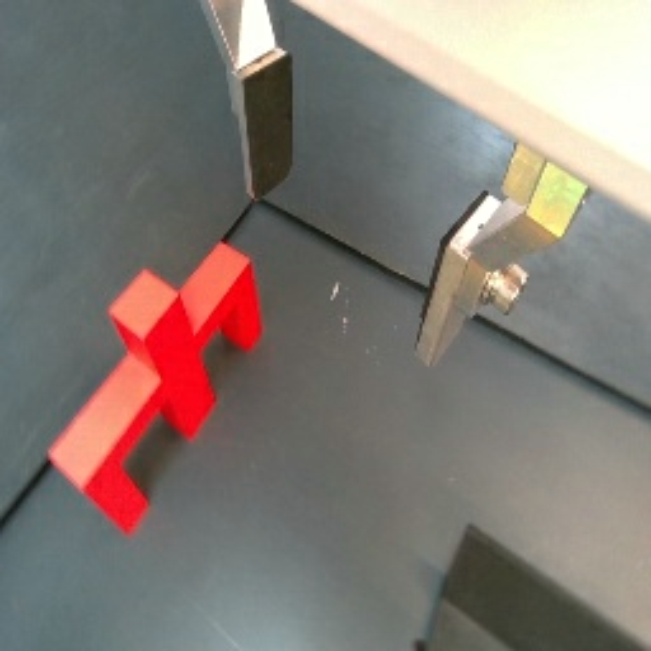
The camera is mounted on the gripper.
For this image, determine the depth of the surface at <484, 456>.
29.4 centimeters
How far is the surface at <479, 54> from where the picture was taken?
6.3 centimeters
Please tell me the depth of the surface at <19, 461> as seen from the camera.
27.8 centimeters
quick check: the surface at <331, 489> or the surface at <390, 260> closer to cam?
the surface at <331, 489>
Find the distance between the surface at <397, 308> and the camera.
36.0 centimeters
I'd like to know the distance between the surface at <19, 461> and the surface at <484, 456>.
33.4 centimeters
